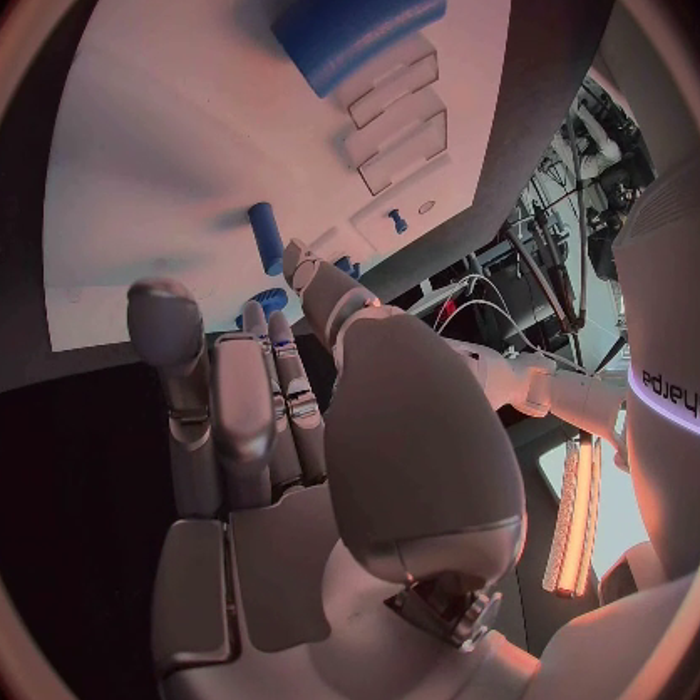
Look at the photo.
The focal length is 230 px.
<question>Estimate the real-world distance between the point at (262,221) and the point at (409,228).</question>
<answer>8.5 inches.</answer>
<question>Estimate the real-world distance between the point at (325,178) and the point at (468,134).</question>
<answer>5.4 inches.</answer>
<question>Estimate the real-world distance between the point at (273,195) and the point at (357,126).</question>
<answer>2.7 inches.</answer>
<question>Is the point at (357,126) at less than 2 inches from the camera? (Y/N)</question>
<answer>N.</answer>
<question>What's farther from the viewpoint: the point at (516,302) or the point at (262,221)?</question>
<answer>The point at (516,302).</answer>
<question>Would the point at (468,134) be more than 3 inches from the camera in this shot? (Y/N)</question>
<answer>Y.</answer>
